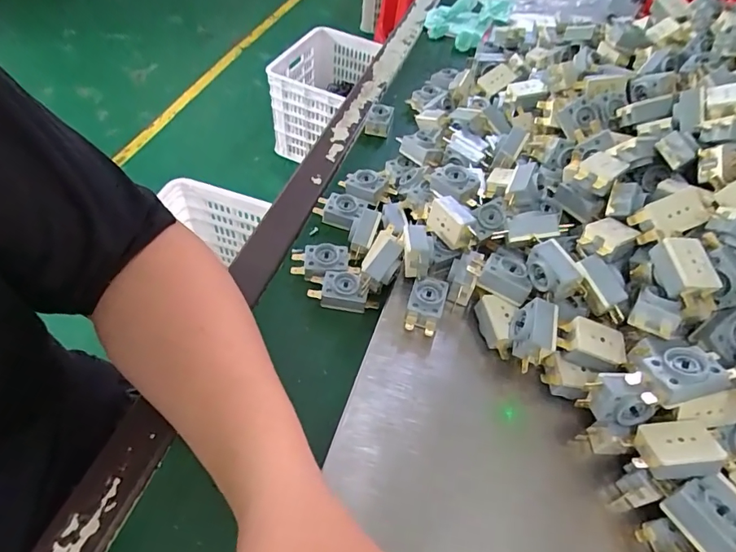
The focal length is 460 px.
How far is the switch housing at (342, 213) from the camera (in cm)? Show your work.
Endpoints: (320, 202), (366, 202)
Actual size ≈ 4.4 cm
Size in the image = 366 - 320 = 46 px
Distance from the camera = focal length · actual size / size in the image = 460 · 4.4 / 46 = 44.0 cm
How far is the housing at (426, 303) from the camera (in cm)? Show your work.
Endpoints: (442, 280), (425, 335)
Actual size ≈ 4.3 cm
Size in the image = √((442 - 425)² + (335 - 280)²) = 58 px
Distance from the camera = focal length · actual size / size in the image = 460 · 4.3 / 58 = 34.1 cm
